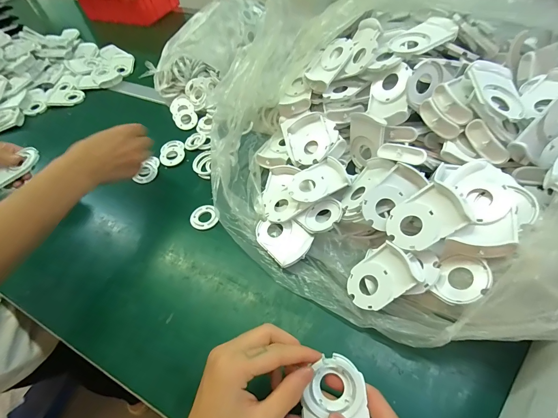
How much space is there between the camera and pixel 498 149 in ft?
1.069

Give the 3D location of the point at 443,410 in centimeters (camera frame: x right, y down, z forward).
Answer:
(16.3, 20.0, 29.0)

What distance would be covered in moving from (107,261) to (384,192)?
390mm

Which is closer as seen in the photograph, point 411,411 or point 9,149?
point 411,411

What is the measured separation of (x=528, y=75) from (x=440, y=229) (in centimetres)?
25.2

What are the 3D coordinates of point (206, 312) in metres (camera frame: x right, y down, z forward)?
(-0.091, 0.130, 0.364)

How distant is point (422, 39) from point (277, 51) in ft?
0.845

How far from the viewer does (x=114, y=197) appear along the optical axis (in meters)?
0.498

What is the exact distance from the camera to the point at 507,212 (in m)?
0.285

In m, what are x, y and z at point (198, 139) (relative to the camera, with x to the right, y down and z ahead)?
(-0.155, -0.136, 0.565)

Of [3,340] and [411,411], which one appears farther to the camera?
[3,340]

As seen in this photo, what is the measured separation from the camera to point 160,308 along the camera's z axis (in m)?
0.371

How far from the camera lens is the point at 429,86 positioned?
1.207 ft

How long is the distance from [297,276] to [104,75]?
2.433 feet

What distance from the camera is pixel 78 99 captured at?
712 mm

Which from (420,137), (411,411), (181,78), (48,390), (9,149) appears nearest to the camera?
(411,411)

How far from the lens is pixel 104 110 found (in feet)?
2.399

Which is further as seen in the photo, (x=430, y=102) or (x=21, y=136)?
(x=21, y=136)

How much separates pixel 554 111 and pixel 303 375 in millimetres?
358

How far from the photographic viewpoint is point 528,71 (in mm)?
370

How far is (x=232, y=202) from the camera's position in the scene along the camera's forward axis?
1.465 feet

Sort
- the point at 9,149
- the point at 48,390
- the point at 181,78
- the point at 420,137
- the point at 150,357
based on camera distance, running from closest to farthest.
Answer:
the point at 150,357, the point at 420,137, the point at 9,149, the point at 181,78, the point at 48,390

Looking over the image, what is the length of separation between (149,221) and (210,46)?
38.8cm
